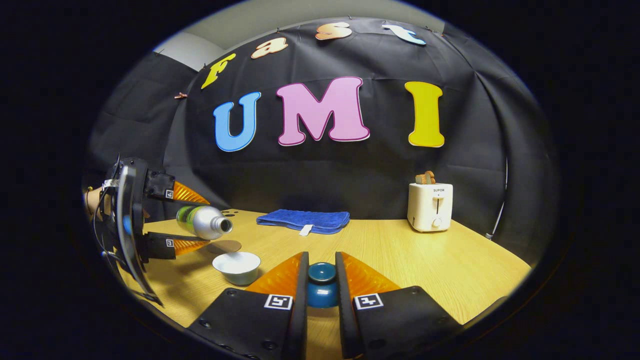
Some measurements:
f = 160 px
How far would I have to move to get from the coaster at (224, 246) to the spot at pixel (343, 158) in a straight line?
529 mm
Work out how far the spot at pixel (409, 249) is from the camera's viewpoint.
305 mm
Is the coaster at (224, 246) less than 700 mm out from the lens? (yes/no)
yes
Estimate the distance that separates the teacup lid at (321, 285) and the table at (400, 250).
302 mm
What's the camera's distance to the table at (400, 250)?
312 mm
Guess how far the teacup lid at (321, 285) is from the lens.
93 mm
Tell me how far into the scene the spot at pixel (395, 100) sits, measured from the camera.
477 mm
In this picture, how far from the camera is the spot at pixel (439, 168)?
485 mm
